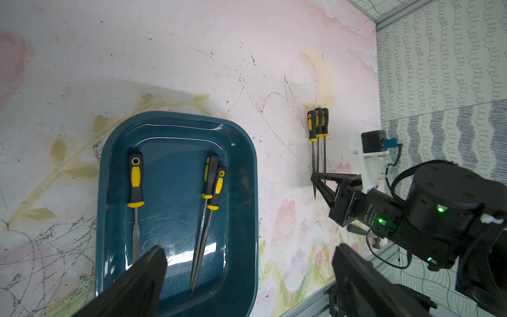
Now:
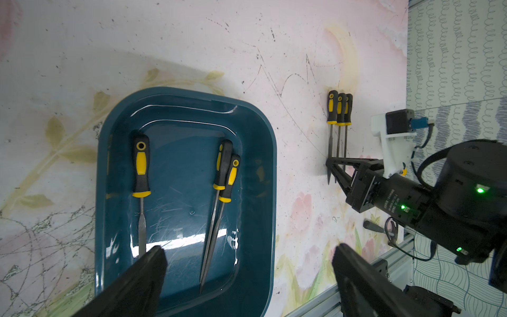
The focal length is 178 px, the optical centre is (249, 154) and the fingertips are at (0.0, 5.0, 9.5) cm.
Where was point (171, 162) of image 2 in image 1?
[163, 175]
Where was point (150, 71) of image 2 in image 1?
[143, 95]
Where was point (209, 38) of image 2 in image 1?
[195, 65]
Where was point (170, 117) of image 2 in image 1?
[161, 135]
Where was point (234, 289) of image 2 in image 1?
[224, 293]
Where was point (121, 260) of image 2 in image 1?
[117, 267]
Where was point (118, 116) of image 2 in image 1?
[117, 136]
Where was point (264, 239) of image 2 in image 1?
[250, 243]
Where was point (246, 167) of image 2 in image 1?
[231, 177]
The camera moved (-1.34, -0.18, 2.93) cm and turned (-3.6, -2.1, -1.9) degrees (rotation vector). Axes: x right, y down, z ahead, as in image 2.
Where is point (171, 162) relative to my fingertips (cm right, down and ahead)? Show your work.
In image 1: (163, 175)
Lens distortion: small
Corrected for the turn = (163, 175) rotated by (3.6, 2.1, 1.9) degrees = (171, 161)
Disparity in y = 161 - 162 = -1 px, too small to triangulate
Depth by eye ~ 21.2 cm
Right of the camera = (x - centre x) * depth / focal length = (171 - 249) * 21.2 / 178 = -9.3 cm
Down from the camera = (y - centre y) * depth / focal length = (162 - 154) * 21.2 / 178 = 1.0 cm
Offset = (right, down, depth) - fingertips = (-9.3, 1.0, 21.2) - (0.0, 5.0, 9.5) = (-9.3, -4.0, 11.7) cm
Between the fingers? no
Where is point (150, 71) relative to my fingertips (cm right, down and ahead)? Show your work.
In image 1: (143, 95)
Lens distortion: small
Corrected for the turn = (143, 95) rotated by (3.6, 2.1, 1.9) degrees = (151, 80)
Disparity in y = 80 - 71 = 9 px, too small to triangulate
Depth by eye ~ 20.2 cm
Right of the camera ~ -11.3 cm
Down from the camera ~ -8.8 cm
Offset = (right, down, depth) - fingertips = (-11.3, -8.8, 20.2) - (0.0, 5.0, 9.5) = (-11.3, -13.8, 10.7) cm
Between the fingers? no
